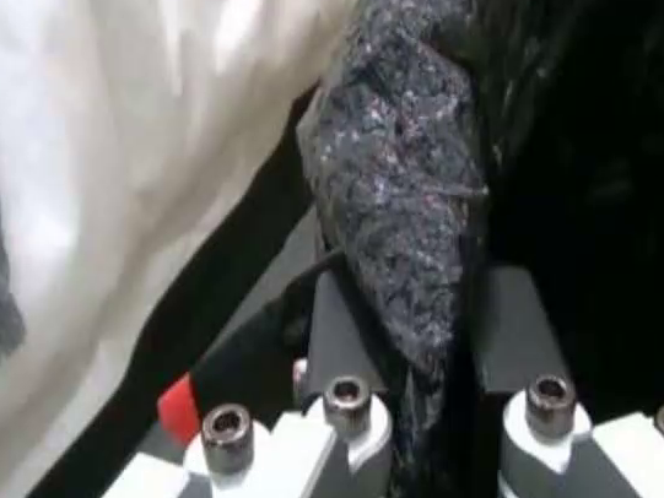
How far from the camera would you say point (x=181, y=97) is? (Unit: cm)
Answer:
The camera sees point (x=181, y=97) at a depth of 43.8 centimetres.
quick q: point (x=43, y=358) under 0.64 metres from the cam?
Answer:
yep
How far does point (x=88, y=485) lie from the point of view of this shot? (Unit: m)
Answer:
Along the camera's viewing axis, point (x=88, y=485) is 0.436 metres out.
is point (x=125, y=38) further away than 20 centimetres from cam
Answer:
yep
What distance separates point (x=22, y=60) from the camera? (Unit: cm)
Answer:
Looking through the camera, point (x=22, y=60) is about 33.1 centimetres away.
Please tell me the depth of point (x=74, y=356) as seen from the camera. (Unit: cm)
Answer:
The distance between the lens and point (x=74, y=356) is 35.3 centimetres.
